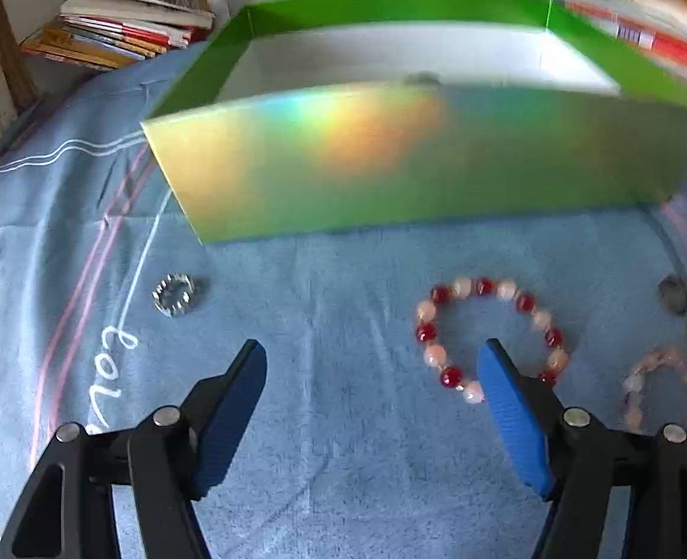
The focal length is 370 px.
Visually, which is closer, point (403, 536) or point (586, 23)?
point (403, 536)

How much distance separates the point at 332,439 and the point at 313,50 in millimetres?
290

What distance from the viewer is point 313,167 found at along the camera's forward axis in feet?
0.460

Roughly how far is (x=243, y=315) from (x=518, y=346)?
4.49 inches

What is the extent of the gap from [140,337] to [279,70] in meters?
0.245

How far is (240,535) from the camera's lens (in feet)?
0.334

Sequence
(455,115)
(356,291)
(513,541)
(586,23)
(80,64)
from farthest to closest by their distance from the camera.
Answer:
1. (80,64)
2. (586,23)
3. (356,291)
4. (455,115)
5. (513,541)

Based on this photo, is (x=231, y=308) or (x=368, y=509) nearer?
(x=368, y=509)

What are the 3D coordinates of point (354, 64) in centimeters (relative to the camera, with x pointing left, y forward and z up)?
(-0.7, 27.8, 18.5)

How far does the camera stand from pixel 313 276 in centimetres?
16.2

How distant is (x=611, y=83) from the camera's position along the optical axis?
7.20 inches

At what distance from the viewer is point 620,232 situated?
0.155 metres

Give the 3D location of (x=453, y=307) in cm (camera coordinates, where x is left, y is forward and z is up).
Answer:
(-4.5, 14.6, -1.2)

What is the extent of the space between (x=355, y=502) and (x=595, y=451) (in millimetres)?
78

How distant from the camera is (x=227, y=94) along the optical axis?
20.5cm

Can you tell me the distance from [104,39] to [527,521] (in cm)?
61.2

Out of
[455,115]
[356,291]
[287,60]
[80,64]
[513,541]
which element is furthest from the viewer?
[80,64]

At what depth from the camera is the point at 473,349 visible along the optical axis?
134 mm

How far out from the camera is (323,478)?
4.45 inches

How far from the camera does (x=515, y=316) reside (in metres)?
0.139

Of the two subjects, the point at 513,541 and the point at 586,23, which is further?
the point at 586,23

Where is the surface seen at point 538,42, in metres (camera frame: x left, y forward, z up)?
(-0.178, 0.250, 0.216)

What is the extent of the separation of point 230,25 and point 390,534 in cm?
29.3
